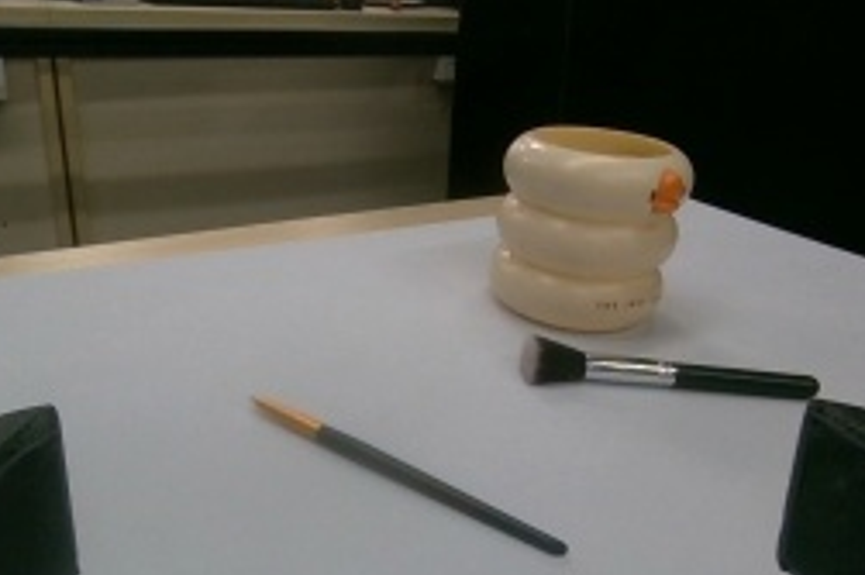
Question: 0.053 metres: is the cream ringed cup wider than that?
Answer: Yes

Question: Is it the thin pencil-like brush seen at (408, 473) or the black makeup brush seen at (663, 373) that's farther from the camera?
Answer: The black makeup brush

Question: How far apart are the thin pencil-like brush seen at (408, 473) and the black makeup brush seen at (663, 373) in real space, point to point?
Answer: About 0.160 metres

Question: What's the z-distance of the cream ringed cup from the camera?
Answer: About 0.397 metres

